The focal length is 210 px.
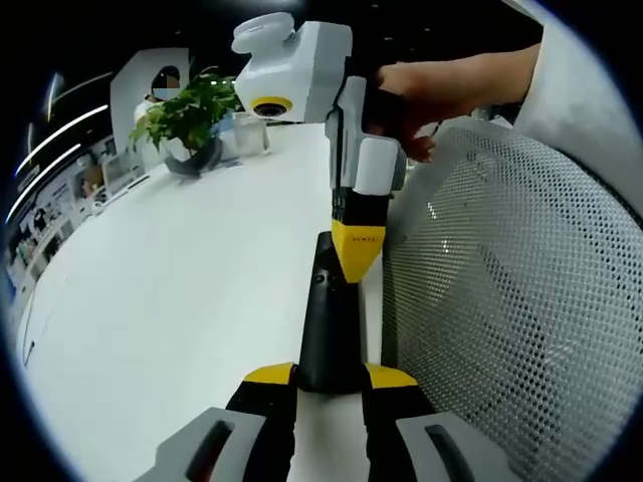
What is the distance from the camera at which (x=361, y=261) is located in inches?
5.58

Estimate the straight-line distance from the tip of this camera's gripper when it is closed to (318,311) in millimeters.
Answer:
21

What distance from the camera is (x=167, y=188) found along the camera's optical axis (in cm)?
42.5

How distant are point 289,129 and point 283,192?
0.942 meters

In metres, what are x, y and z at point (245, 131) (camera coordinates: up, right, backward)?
(0.349, -0.240, -0.478)

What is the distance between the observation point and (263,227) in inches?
9.77

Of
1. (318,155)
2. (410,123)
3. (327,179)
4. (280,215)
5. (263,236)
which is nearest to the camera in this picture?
(410,123)

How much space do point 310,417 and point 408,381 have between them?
0.201 feet

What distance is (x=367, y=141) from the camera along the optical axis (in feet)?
0.303

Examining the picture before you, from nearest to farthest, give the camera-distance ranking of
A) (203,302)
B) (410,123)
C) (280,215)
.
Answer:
(410,123) < (203,302) < (280,215)

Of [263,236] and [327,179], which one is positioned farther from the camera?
[327,179]

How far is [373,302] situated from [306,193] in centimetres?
22.0

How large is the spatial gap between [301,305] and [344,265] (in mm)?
48

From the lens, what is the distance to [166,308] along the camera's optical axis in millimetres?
152

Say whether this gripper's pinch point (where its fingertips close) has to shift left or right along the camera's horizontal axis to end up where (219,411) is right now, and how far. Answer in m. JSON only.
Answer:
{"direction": "left", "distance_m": 0.038}

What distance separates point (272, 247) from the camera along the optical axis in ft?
0.712

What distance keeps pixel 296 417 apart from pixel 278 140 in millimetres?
867

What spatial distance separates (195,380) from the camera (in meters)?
0.108

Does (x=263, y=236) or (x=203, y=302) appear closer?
(x=203, y=302)

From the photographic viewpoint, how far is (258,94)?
94mm

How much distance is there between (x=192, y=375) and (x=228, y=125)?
2.010ft

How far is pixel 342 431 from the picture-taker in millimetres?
89

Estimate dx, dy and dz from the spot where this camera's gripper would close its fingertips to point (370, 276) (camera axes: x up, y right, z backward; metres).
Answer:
(0.033, 0.036, -0.059)

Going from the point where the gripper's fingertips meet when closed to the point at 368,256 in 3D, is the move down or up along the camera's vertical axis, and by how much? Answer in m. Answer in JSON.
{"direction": "up", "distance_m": 0.051}

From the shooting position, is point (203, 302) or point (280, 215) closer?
point (203, 302)

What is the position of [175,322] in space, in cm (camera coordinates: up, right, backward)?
(-5.7, -13.7, -14.2)

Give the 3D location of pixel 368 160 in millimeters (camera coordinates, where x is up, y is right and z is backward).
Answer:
(48, 18, -97)
